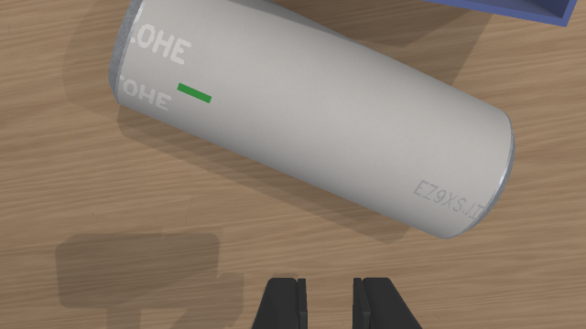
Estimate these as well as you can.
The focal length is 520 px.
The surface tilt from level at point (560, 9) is 89 degrees.
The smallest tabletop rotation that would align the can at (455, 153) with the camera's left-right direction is 24 degrees.
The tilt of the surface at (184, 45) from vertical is 68 degrees.
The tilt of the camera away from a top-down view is 28 degrees.
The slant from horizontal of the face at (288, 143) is 13 degrees.
